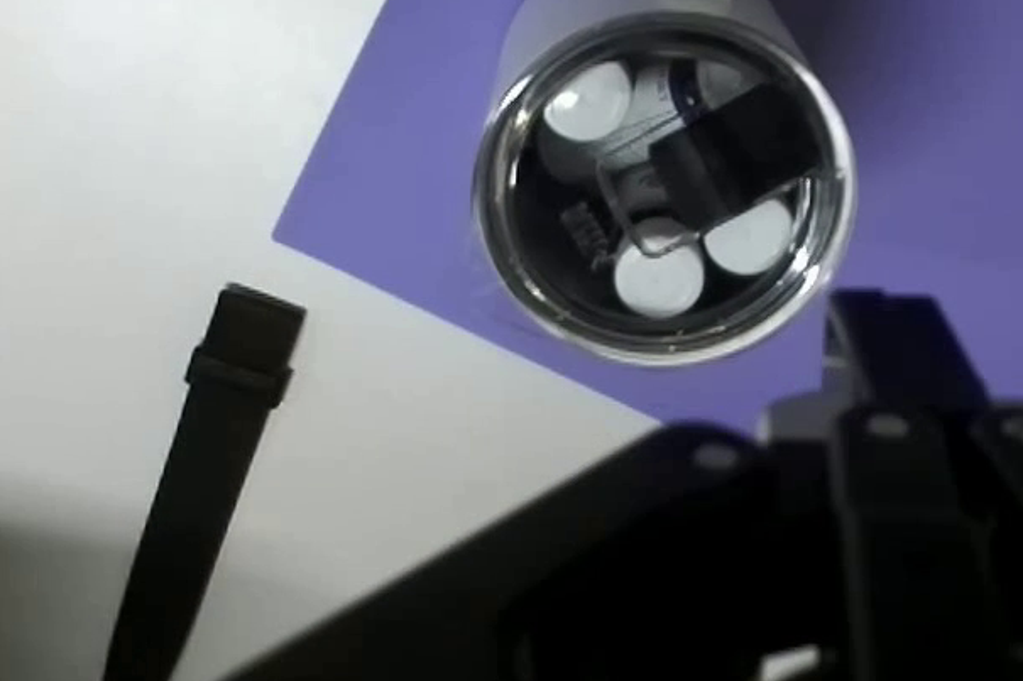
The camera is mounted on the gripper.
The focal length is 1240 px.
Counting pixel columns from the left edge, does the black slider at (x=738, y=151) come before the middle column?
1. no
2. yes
1

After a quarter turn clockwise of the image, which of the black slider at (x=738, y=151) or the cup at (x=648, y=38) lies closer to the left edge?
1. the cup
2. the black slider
2

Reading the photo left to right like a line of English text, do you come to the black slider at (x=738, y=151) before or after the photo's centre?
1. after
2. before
1

